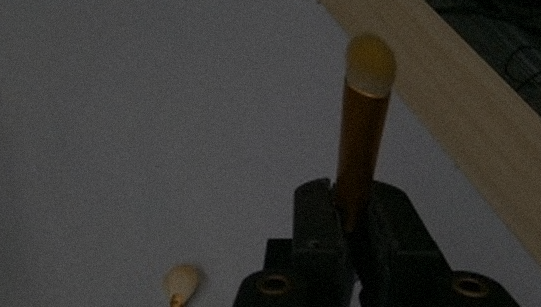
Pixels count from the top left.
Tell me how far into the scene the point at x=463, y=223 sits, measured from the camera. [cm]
I'd say 29.3 cm.

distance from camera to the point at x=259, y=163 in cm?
Depth: 32.5 cm.

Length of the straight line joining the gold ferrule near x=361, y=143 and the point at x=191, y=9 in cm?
They're about 36.2 cm apart.

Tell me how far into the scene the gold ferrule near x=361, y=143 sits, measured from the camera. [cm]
Depth: 8.4 cm.

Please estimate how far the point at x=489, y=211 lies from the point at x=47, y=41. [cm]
Somewhere around 39.9 cm.

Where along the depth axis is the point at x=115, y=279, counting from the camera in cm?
I'd estimate 29.4 cm.

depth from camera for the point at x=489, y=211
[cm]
Roughly 29.6 cm.

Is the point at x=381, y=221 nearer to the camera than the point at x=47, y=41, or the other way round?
The point at x=381, y=221, I think.

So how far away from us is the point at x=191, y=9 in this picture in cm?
Estimated at 41.1 cm.

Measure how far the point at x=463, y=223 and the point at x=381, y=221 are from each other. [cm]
It comes to 23.6 cm.

